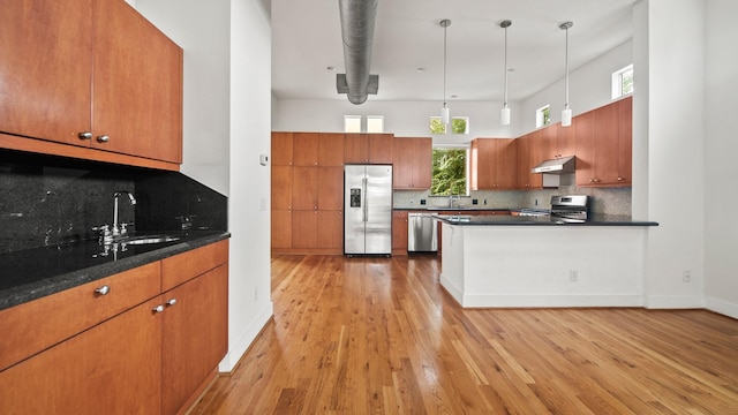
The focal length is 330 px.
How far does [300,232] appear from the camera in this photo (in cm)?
664

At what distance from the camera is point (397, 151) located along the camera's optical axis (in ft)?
22.7

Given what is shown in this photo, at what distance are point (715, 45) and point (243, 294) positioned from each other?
5.16 metres

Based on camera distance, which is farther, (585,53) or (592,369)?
(585,53)

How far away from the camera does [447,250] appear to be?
4.25 metres

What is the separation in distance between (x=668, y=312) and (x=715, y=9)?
3.15 metres

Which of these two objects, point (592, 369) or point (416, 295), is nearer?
point (592, 369)

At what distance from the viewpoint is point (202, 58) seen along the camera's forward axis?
2227mm

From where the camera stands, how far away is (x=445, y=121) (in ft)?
12.9

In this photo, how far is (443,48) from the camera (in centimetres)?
478

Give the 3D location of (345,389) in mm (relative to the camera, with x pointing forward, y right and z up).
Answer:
(2012, -142, -1094)

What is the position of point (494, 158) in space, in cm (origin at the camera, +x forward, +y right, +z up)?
(694, 260, 102)

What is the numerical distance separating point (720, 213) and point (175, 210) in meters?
5.01

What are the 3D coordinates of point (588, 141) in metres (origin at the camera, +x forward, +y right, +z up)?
(4.54, 2.98, 0.90)

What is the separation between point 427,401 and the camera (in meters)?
1.89

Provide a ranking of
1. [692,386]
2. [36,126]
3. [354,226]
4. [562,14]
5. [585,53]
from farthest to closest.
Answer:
[354,226], [585,53], [562,14], [692,386], [36,126]

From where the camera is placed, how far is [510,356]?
2.44 meters

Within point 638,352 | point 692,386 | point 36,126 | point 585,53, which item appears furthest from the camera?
point 585,53

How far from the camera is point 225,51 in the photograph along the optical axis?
2211 millimetres

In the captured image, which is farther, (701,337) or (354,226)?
(354,226)

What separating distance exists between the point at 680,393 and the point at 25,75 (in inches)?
138

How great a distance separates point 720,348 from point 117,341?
12.8 ft

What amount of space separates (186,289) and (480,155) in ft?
20.9
